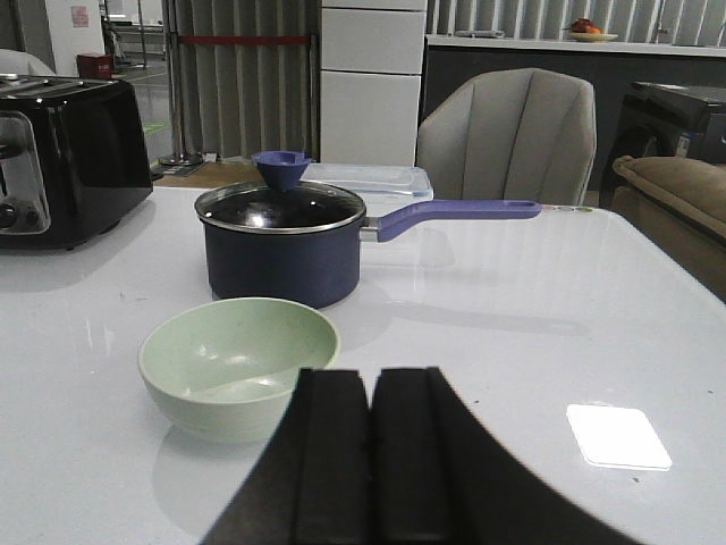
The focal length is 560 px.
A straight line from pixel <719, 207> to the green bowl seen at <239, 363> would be 49.7 inches long.
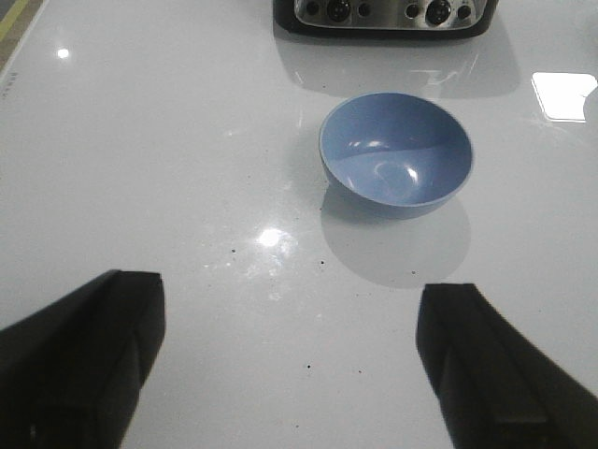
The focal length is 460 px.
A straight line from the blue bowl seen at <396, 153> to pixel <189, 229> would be 8.5 inches long.
